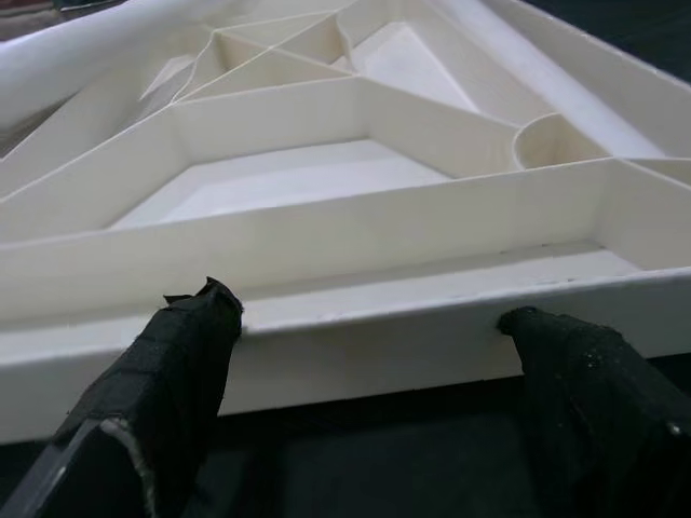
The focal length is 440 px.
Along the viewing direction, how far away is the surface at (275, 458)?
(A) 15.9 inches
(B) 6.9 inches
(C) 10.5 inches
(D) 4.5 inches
D

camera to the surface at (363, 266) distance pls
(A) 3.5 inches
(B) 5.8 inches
B

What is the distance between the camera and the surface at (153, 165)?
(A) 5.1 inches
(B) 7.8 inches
B

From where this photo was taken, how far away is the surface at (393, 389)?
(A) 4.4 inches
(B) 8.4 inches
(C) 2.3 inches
A

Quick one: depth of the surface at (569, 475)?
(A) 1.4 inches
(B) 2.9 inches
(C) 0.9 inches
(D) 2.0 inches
B

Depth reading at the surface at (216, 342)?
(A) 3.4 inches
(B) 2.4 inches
A

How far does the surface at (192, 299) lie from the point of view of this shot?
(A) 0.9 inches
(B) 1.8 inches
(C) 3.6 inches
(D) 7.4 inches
C

